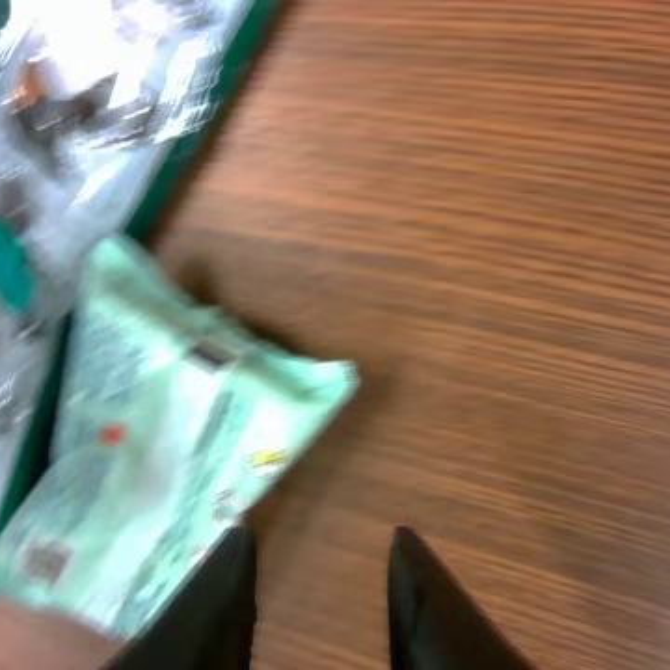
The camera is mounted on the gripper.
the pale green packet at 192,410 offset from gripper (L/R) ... 37 millimeters left.
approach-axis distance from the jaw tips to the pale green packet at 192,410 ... 76 millimeters.
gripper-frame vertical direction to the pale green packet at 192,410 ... Down.
